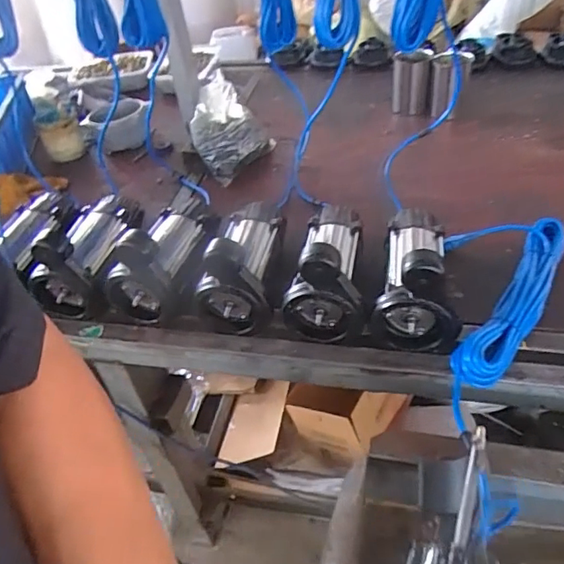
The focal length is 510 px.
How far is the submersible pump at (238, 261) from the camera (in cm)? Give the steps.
Edge pixels: (254, 203), (238, 335)
Real size ≈ 21.4 cm
Size in pixels = √((254 − 238)² + (335 − 203)²) = 133 px
Depth = focal length × real size ÷ size in pixels = 510 × 21.4 ÷ 133 = 82.1 cm
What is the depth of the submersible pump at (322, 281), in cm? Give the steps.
Edge pixels: (325, 205), (324, 343)
Real size ≈ 21.4 cm
Size in pixels = √((325 − 324)² + (343 − 205)²) = 138 px
Depth = focal length × real size ÷ size in pixels = 510 × 21.4 ÷ 138 = 79.1 cm
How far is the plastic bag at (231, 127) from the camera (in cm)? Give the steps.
Edge pixels: (208, 76), (265, 155)
Real size ≈ 21.3 cm
Size in pixels = √((265 − 208)² + (155 − 76)²) = 97 px
Depth = focal length × real size ÷ size in pixels = 510 × 21.3 ÷ 97 = 112.0 cm
